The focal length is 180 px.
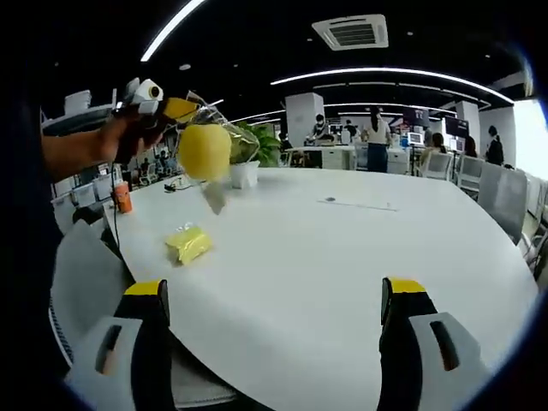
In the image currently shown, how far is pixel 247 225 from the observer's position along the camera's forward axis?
502 millimetres

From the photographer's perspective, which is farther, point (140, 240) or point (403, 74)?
point (403, 74)

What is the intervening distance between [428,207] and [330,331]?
0.562m

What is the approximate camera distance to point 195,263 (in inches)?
13.54

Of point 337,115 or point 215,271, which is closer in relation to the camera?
point 215,271

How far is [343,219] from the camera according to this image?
477 millimetres

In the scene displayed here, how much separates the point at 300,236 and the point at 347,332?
0.863ft

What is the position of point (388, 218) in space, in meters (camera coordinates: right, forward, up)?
(0.323, 0.444, -0.047)

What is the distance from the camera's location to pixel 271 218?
0.529 metres

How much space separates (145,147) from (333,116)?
23.375 feet

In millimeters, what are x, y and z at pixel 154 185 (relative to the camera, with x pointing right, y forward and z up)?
(-1108, 1385, 155)

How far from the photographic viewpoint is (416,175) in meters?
2.134

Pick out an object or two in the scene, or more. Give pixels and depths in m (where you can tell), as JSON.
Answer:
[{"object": "white table", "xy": [342, 258], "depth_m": 0.323}, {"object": "clear plastic bag", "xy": [208, 140]}]

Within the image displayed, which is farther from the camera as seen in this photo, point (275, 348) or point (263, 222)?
point (263, 222)

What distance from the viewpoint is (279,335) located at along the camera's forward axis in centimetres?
18.6

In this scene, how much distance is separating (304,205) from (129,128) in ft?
1.782

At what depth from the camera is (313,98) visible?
510.6cm

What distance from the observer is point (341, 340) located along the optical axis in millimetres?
164
